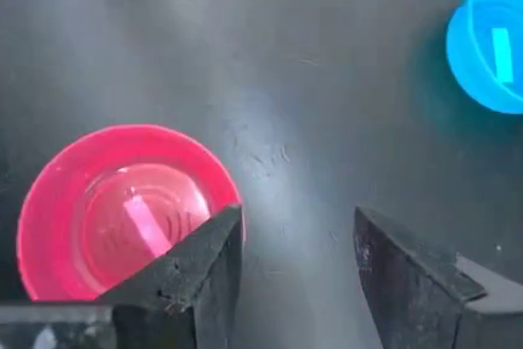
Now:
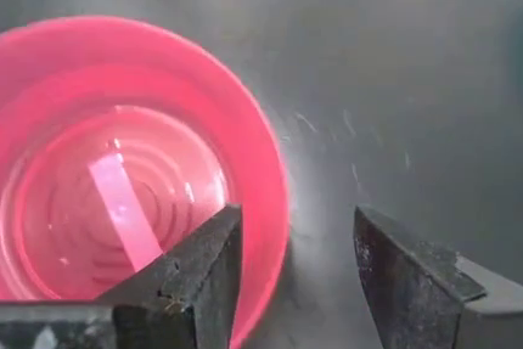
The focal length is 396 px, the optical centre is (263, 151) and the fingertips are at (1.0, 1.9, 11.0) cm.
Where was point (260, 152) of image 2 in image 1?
[225, 187]
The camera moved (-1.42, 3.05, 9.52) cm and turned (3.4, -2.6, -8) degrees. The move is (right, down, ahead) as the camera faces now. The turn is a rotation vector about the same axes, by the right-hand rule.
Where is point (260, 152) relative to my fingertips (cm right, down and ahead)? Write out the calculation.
In image 1: (225, 187)
Lens distortion: small
Corrected for the turn = (225, 187) rotated by (-3.4, 2.6, 8) degrees = (237, 206)
Disparity in y = 206 - 152 = 54 px
Pixels from centre = 206 - 151 = 55 px
Depth = (focal length * move down - pixels from centre * move ahead) / disparity = (396 * 3.05 - 55 * 9.52) / 54 = (1207.8 - 523.6) / 54 = 684.2 / 54 = 12.7 cm
Right of the camera = (x - centre x) * depth / focal length = (260 - 263) * 12.7 / 396 = -0.1 cm
Down from the camera = (y - centre y) * depth / focal length = (152 - 151) * 12.7 / 396 = 0.0 cm
Offset = (right, down, depth) - fingertips = (-0.1, 0.0, 12.7) - (1.0, 1.9, 11.0) = (-1.1, -1.9, 1.7) cm
Would closing now pinch that exact spot? no
